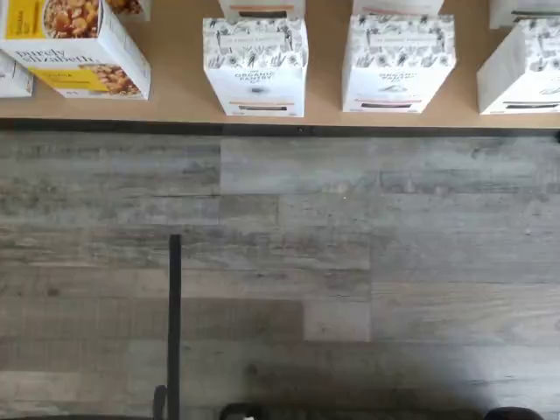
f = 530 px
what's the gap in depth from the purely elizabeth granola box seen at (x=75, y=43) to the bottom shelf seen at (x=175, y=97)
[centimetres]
Close to 18.7 cm.
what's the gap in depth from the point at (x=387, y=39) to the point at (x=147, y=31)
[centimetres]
Close to 20.1 cm.
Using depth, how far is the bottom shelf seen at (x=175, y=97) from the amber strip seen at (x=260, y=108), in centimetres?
Around 14.4 cm.
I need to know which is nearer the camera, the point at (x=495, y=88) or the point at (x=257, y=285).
The point at (x=495, y=88) is closest.
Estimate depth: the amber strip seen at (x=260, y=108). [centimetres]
Roughly 76.6 cm from the viewpoint.
